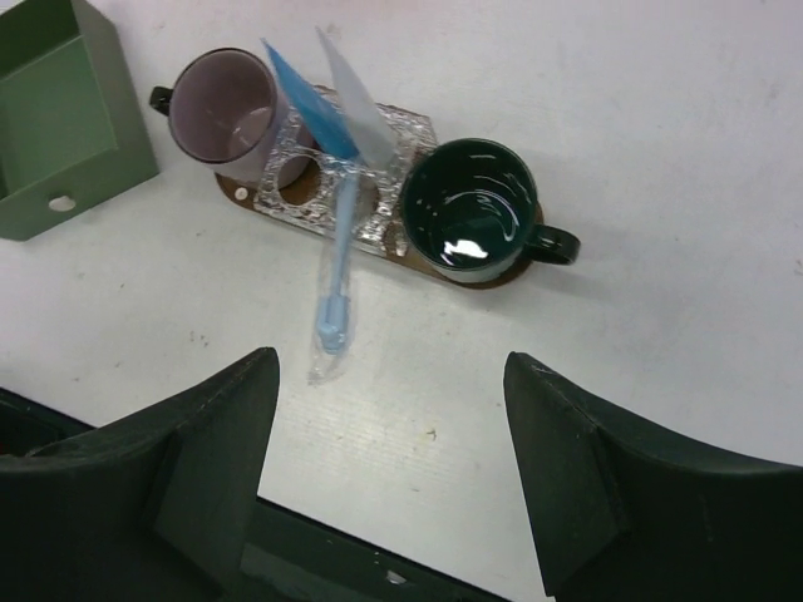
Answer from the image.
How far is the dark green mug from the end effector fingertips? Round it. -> Approximately 11 in.
